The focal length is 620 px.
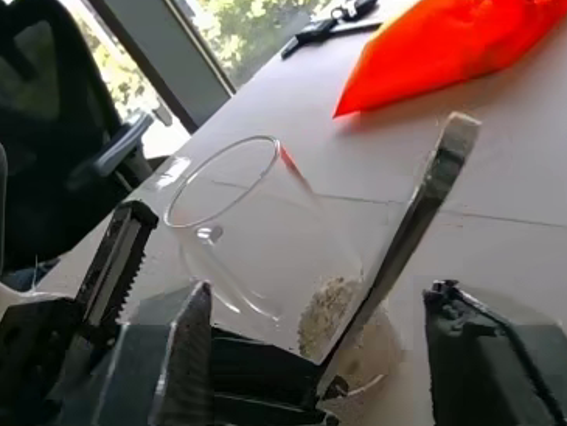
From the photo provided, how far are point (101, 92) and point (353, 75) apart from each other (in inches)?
28.07

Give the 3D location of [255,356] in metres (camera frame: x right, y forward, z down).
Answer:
(-0.007, 0.168, 0.040)

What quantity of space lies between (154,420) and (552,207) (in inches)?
12.61

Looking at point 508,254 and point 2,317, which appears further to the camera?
point 508,254

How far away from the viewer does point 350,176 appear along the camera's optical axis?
0.493 meters

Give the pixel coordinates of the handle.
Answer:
(406, 241)

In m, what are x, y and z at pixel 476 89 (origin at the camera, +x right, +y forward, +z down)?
(0.147, 0.485, -0.093)

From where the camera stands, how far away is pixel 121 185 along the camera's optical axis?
106.1 centimetres

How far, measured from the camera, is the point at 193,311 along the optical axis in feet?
0.306

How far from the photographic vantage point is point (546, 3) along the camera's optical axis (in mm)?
478

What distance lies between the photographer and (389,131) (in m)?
0.514

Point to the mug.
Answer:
(264, 252)

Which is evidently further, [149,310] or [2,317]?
[2,317]

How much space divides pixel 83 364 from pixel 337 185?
337mm

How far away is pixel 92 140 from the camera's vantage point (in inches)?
46.37

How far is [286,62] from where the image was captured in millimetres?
819

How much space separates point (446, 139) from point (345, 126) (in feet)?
1.540

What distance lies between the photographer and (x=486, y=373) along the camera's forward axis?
0.072 m
